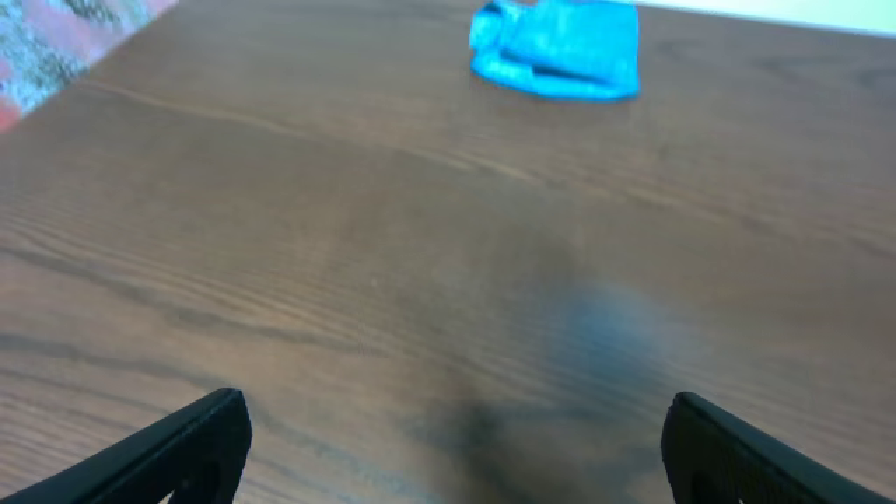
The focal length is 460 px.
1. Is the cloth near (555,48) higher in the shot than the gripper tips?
Yes.
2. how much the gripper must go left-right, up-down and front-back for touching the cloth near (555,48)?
4.0 in to the right, 2.2 in up, 16.5 in forward.
